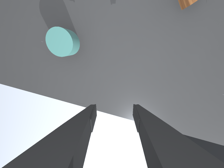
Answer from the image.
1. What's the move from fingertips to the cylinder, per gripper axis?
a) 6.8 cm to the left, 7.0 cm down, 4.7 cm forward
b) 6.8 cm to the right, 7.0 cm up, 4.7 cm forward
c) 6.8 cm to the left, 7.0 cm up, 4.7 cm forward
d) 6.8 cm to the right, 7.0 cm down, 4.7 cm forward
c
